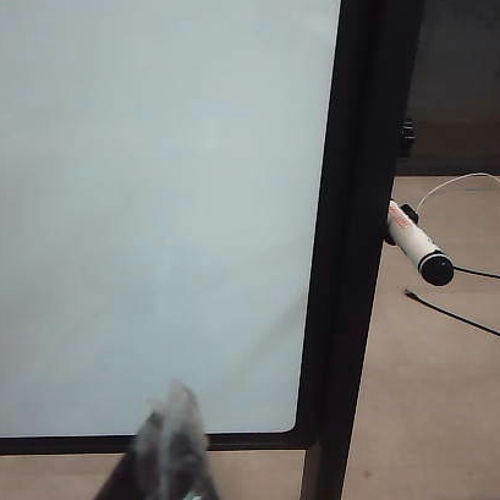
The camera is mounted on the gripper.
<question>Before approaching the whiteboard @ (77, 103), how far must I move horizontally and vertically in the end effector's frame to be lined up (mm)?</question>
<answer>69 millimetres left, 24 millimetres down</answer>
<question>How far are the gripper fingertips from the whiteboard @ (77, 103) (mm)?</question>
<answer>223 millimetres</answer>
